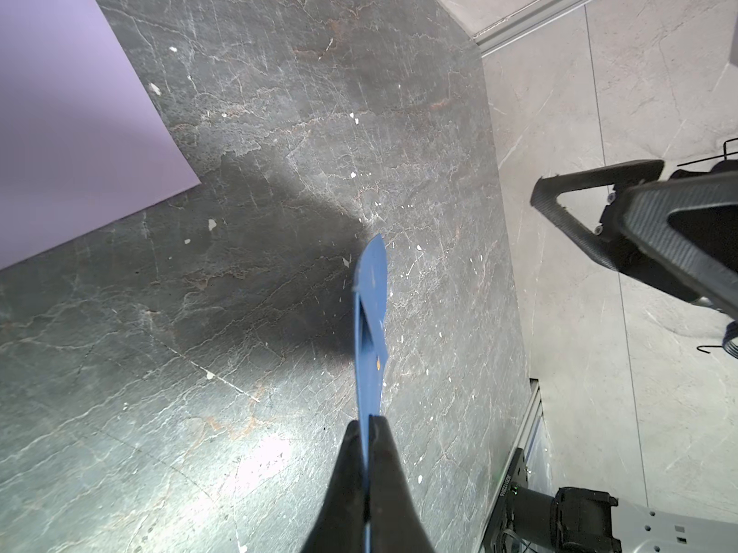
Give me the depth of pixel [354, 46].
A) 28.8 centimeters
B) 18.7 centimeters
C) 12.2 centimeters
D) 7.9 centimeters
A) 28.8 centimeters
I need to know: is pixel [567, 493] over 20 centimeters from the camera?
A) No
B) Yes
B) Yes
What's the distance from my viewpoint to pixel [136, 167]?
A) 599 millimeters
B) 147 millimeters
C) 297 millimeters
B) 147 millimeters
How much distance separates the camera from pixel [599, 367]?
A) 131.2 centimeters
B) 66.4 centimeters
B) 66.4 centimeters
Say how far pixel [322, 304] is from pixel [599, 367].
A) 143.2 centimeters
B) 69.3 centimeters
B) 69.3 centimeters
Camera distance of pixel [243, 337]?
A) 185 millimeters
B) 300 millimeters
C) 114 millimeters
A) 185 millimeters
